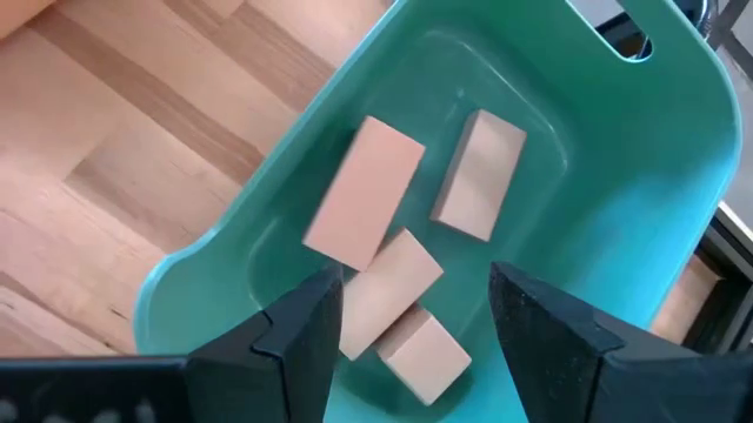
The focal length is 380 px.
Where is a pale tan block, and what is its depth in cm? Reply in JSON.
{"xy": [382, 158], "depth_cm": 16.3}
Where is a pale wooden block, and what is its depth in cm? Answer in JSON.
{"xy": [490, 146], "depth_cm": 19.2}
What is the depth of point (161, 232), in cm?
17.0
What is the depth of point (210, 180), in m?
0.175
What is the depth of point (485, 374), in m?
0.190
